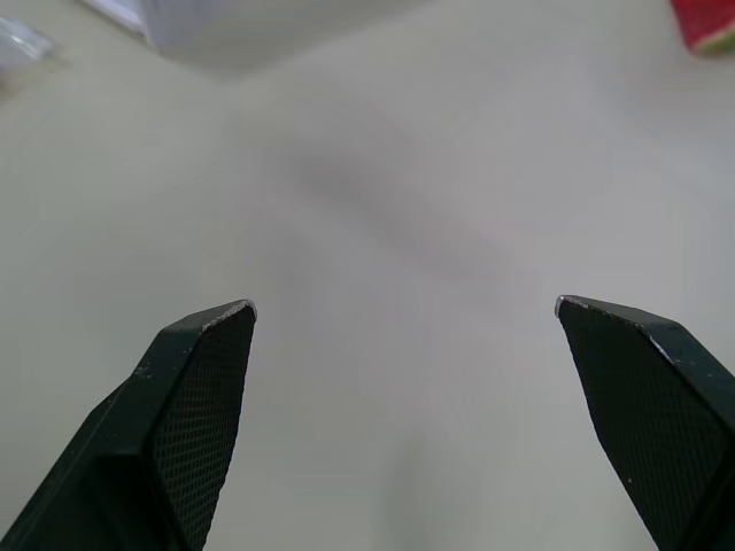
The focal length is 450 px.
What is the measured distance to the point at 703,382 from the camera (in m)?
0.062

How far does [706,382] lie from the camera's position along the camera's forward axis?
62 millimetres

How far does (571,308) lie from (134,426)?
0.276 feet

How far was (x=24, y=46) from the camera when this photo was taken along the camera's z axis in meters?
0.223

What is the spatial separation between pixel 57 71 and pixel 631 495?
0.913ft

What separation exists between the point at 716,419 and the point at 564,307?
45 millimetres

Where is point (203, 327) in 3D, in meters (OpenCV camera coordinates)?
(-0.026, 0.009, 0.073)

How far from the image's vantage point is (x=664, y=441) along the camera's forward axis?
0.067 metres

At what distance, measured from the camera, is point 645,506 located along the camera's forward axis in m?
0.071

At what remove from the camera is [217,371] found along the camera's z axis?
7.7cm

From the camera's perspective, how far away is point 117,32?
235 millimetres

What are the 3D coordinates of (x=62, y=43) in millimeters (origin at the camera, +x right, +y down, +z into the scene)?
(-155, -118, 227)

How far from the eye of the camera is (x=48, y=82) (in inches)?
8.45

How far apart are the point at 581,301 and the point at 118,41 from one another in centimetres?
25.6

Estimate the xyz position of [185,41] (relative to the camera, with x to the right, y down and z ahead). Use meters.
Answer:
(-0.097, -0.124, 0.239)

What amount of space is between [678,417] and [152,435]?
72 millimetres

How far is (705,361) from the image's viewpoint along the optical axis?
2.57 inches
